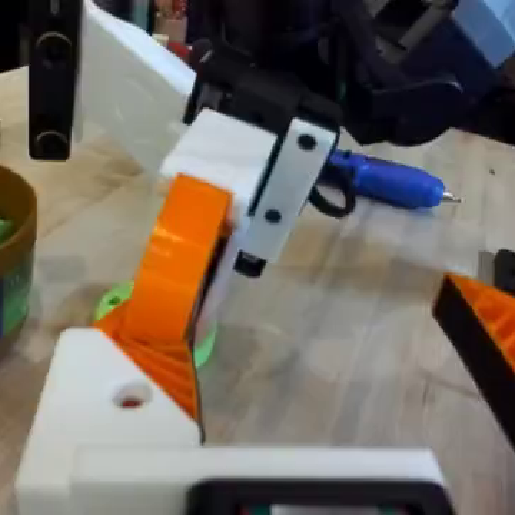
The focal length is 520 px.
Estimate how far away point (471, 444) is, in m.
0.355
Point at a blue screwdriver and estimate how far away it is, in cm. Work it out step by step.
Location: (395, 183)
Edges: (389, 204), (399, 165)
Span in the image = sqrt((399 - 389)**2 + (204 - 165)**2) = 40 px
Physical span ~ 4.6 cm
Depth = focal length * physical span / span in the image = 520 * 4.6 / 40 = 59.8 cm
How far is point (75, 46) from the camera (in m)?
0.284
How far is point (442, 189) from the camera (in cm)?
60.0
